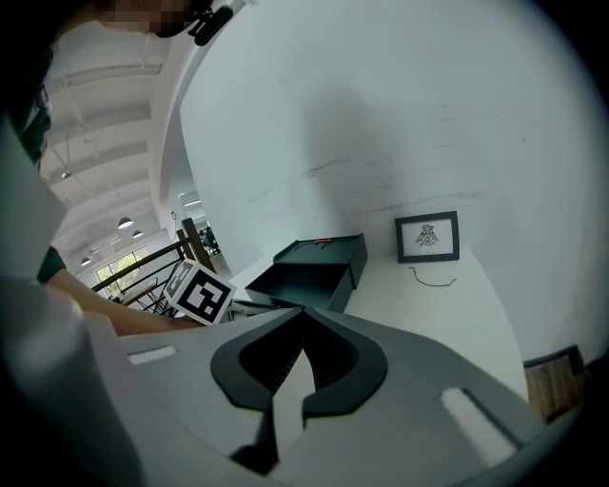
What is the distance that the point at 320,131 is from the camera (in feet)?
1.115

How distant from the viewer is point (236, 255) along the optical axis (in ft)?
2.969

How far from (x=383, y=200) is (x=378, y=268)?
174 millimetres

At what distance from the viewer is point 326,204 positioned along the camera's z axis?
0.420 meters

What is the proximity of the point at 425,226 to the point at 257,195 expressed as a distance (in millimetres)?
584

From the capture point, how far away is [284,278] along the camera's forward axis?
1.425 ft

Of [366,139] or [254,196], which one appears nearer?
[366,139]

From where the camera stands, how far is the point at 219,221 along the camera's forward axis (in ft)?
2.848

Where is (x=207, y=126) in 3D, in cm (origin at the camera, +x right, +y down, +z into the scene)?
(-54.4, -63.5, 58.4)

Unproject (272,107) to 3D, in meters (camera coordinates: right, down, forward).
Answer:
(-0.109, -0.441, 0.371)

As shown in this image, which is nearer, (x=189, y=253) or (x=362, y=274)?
(x=362, y=274)

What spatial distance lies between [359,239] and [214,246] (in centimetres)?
654.0

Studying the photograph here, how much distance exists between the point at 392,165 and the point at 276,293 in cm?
44.0

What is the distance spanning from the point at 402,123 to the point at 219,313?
1.614ft

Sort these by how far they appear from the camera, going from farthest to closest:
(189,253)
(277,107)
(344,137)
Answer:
(189,253), (277,107), (344,137)

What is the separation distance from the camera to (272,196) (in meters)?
0.525

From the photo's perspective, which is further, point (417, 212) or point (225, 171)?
point (225, 171)

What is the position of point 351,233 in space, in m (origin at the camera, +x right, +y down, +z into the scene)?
(0.136, -0.019, 0.412)

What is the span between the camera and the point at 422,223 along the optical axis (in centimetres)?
28.6

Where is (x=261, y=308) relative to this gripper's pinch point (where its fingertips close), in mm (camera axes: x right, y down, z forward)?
(-69, 66, 122)

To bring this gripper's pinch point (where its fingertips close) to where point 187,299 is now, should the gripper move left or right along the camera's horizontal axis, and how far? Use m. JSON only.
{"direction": "left", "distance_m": 0.135}

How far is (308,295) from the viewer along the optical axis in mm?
335

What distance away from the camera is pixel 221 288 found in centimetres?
17.0

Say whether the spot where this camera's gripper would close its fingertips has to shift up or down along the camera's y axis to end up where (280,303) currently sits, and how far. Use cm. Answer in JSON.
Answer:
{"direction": "down", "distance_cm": 7.7}

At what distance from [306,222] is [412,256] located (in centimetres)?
33.0

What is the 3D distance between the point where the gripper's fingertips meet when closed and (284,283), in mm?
316

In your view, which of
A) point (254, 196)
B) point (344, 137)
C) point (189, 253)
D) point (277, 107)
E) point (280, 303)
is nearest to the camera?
point (280, 303)
